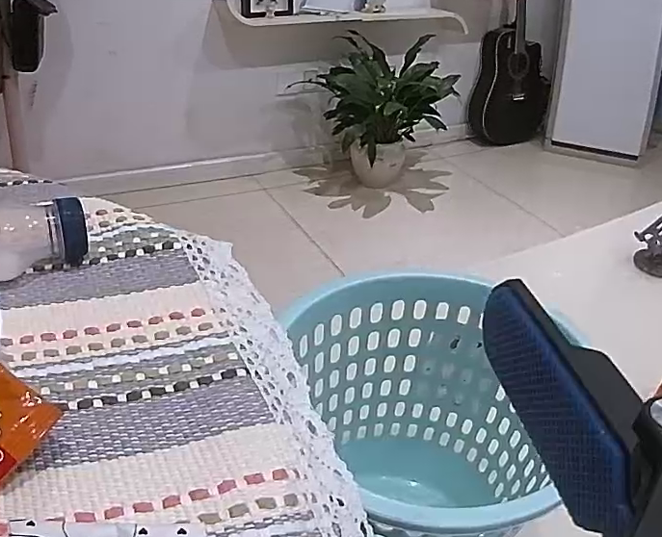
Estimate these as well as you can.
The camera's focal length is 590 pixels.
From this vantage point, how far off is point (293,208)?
1.96 metres
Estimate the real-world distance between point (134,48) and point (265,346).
1.68 metres
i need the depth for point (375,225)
1.90 metres
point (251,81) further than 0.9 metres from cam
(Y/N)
Y
